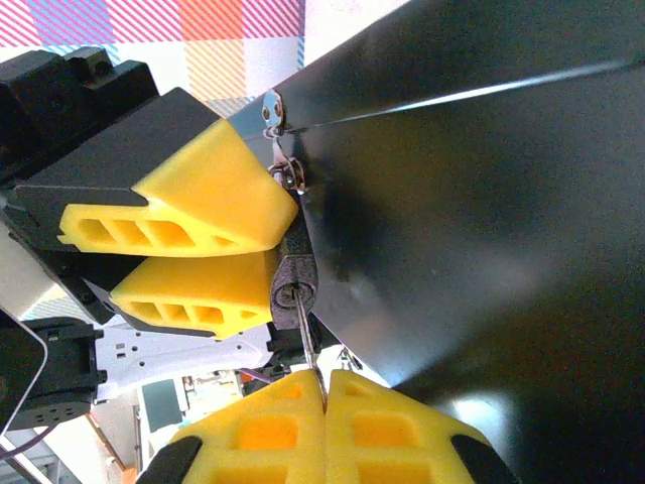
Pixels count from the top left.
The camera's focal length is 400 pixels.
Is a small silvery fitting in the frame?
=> yep
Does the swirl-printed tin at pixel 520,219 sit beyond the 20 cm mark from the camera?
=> no swirl-printed tin visible
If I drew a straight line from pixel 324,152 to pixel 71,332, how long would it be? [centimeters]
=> 40.0
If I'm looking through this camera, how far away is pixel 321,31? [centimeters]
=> 50.2
